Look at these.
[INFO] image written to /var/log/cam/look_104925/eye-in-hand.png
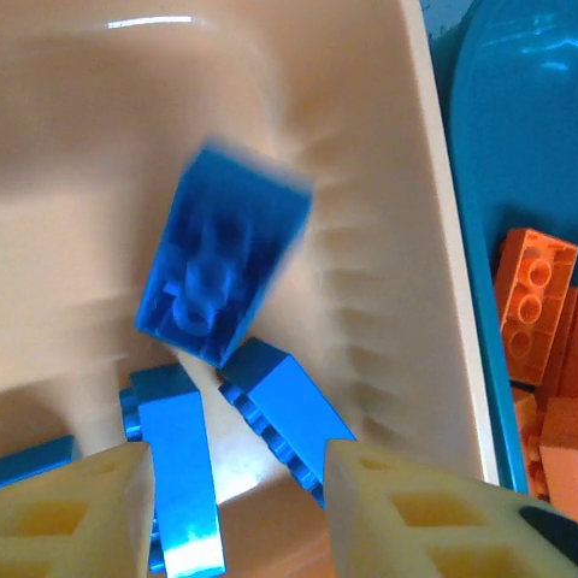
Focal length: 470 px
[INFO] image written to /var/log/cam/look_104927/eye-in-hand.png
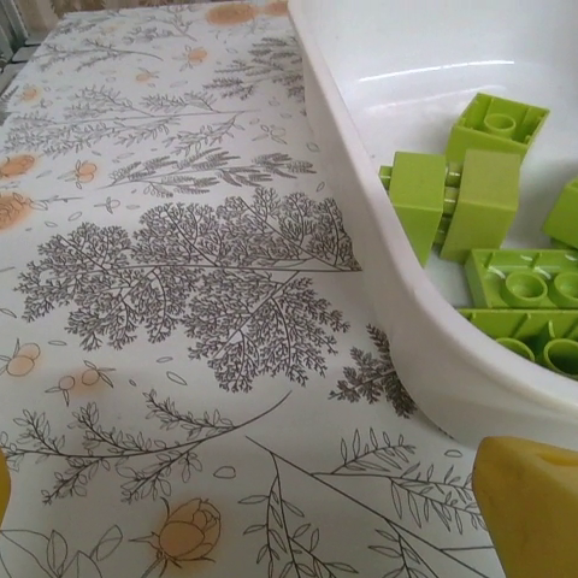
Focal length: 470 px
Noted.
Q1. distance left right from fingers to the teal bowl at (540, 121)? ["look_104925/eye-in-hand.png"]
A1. right by 5.3 in

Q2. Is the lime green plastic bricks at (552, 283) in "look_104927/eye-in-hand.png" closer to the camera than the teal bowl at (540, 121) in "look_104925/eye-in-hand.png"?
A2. yes

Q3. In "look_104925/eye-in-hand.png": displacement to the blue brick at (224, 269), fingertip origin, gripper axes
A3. left by 0.1 in, up by 0.8 in, forward by 2.0 in

